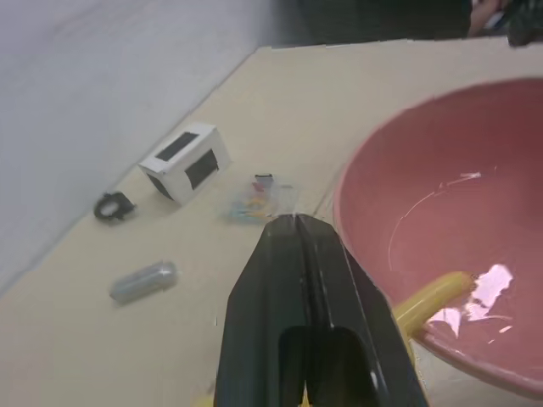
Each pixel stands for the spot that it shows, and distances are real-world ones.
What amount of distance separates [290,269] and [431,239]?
13.8 cm

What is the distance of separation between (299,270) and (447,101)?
16.8 cm

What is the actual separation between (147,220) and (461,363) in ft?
1.533

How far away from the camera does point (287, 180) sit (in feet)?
1.528

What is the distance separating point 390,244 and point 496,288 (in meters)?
0.052

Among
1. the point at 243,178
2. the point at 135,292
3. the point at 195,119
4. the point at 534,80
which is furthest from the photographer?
the point at 195,119

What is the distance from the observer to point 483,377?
10.2cm

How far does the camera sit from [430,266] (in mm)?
167

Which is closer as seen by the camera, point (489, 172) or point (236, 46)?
point (489, 172)

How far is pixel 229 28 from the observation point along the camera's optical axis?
77.4 centimetres

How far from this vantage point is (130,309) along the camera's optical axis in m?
0.388

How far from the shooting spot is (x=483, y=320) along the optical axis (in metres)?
0.135

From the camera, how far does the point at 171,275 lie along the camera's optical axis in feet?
1.287

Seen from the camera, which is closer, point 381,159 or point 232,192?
point 381,159

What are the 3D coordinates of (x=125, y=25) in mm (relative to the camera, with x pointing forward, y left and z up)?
(590, 260, 319)

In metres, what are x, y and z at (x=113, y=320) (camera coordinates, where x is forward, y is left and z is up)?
(0.384, 0.183, -0.134)

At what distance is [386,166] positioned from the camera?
19.6 cm

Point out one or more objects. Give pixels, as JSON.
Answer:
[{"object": "clear little cylinder", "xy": [142, 281]}]
